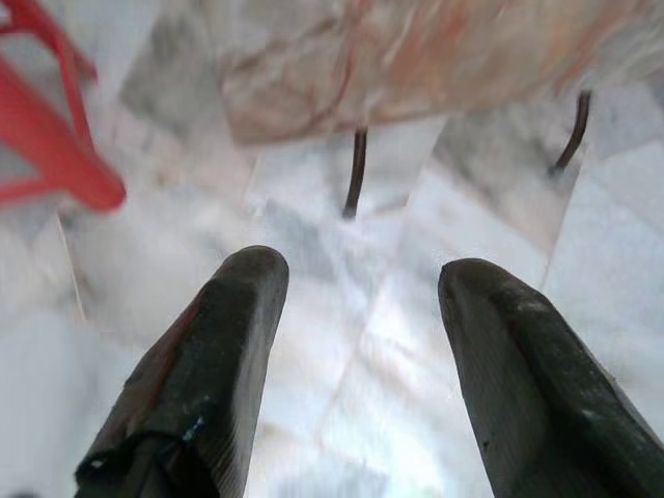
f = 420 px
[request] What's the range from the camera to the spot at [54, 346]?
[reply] Maybe 692mm.
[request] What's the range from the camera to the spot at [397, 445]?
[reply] Maybe 702mm.
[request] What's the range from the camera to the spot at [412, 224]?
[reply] Maybe 831mm.
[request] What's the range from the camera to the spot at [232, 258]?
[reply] Maybe 102mm.
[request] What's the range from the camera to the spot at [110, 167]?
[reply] Maybe 763mm.
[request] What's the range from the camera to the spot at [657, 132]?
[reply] Maybe 971mm.
